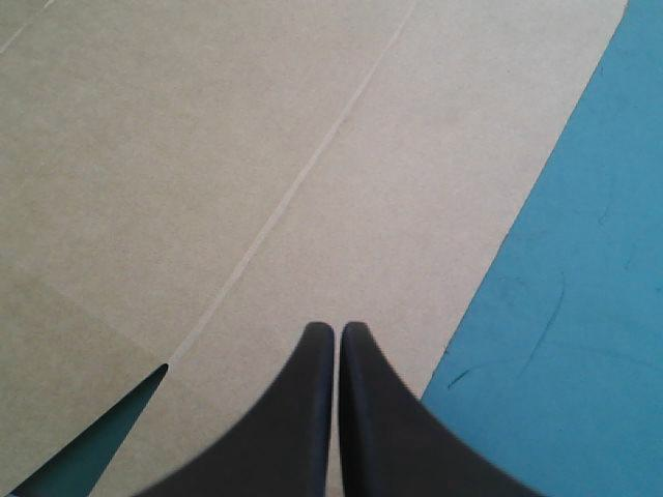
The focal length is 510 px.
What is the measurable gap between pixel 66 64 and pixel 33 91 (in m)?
0.023

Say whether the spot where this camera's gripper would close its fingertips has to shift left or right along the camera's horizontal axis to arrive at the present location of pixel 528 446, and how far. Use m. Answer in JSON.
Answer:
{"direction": "right", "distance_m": 0.080}

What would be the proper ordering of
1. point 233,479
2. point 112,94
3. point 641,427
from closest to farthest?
point 233,479
point 641,427
point 112,94

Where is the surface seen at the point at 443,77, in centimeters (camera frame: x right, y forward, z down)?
(6.0, 26.9, -7.7)

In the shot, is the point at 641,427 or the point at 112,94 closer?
the point at 641,427

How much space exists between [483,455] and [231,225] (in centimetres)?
15.0

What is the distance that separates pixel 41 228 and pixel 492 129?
227 millimetres

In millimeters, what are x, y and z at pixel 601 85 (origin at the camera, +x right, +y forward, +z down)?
(138, 264, -71)

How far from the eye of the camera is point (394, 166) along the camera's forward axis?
0.254 metres

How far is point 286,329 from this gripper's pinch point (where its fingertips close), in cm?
11.1

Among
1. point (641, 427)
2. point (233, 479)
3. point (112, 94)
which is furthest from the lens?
point (112, 94)

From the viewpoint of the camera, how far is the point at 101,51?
11.19 inches

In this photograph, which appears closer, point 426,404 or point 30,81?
point 426,404

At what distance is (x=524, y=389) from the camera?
0.219 m

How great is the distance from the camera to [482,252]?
0.781 ft

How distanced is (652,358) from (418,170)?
13.0cm

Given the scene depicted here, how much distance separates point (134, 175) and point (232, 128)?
5.5 cm

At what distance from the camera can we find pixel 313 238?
0.244 meters

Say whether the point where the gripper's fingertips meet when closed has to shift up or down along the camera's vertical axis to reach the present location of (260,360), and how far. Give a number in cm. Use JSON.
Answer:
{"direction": "down", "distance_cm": 2.8}

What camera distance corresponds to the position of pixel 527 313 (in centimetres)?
22.9

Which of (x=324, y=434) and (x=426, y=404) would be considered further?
(x=426, y=404)

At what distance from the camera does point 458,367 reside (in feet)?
0.730

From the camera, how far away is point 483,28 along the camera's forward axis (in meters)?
0.278

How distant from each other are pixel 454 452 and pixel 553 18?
27.2cm

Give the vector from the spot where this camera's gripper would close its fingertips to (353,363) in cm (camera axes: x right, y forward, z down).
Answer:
(0.3, -2.5, -0.6)

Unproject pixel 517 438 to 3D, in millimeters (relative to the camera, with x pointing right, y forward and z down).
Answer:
(77, 213, 88)

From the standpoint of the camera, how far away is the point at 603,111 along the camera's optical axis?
25.9 centimetres
